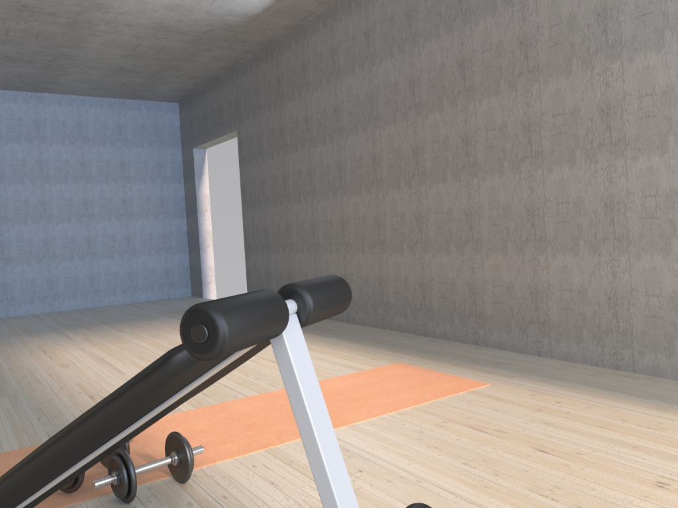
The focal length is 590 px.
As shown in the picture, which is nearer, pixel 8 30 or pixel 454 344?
pixel 454 344

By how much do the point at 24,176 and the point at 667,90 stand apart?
7.06 meters

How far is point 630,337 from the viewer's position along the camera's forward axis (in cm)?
307

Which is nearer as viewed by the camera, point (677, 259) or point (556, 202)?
point (677, 259)

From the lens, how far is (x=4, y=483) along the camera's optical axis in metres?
1.07

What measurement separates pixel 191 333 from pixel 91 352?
13.5ft

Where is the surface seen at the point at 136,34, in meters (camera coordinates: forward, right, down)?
(5.49, -1.89, -2.05)

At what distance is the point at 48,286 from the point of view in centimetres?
743

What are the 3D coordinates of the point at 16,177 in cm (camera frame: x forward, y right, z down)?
(723, -397, -94)

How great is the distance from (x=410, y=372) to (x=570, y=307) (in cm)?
98

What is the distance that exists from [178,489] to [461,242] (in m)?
2.61

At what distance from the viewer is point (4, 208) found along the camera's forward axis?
282 inches

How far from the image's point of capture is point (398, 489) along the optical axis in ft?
6.15

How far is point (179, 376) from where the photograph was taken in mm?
927

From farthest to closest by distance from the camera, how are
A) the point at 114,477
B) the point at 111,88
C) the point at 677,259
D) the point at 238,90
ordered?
the point at 111,88 → the point at 238,90 → the point at 677,259 → the point at 114,477

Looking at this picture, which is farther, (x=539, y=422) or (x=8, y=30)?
(x=8, y=30)

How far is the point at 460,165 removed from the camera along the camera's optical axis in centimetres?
397

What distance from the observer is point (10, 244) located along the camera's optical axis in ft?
23.6

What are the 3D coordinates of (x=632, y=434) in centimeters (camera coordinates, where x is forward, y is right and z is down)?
(222, 111, 68)

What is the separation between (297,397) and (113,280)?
752 centimetres

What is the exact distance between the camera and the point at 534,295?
355cm

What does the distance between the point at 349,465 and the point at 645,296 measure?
1847 mm

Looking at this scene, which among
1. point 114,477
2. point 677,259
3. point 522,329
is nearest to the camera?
point 114,477
